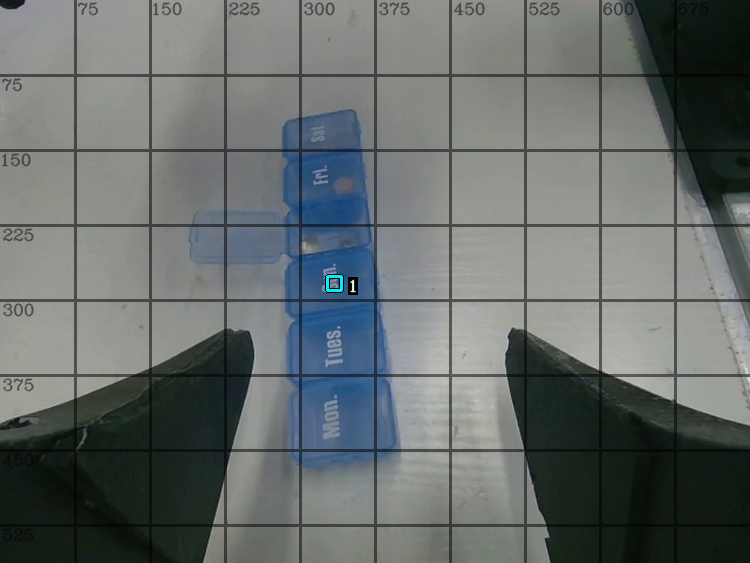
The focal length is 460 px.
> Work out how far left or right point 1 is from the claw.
left: 1.8 centimetres
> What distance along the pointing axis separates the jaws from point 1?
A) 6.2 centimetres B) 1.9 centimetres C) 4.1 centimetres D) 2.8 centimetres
C
